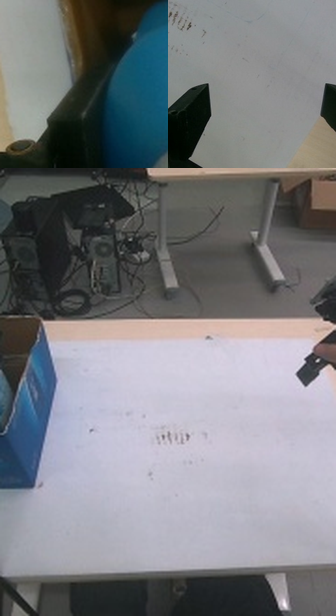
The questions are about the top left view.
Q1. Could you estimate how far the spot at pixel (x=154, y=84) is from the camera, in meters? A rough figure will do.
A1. 0.08 m.

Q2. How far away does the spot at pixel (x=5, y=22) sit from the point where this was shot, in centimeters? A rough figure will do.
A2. 35 cm.

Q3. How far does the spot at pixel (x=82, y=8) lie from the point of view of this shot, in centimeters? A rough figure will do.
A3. 18 cm.

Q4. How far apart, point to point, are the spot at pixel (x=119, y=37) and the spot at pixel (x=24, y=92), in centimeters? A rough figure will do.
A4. 12 cm.

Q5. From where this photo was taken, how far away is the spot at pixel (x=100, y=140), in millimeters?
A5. 85 mm.

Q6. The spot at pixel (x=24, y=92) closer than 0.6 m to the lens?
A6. Yes.

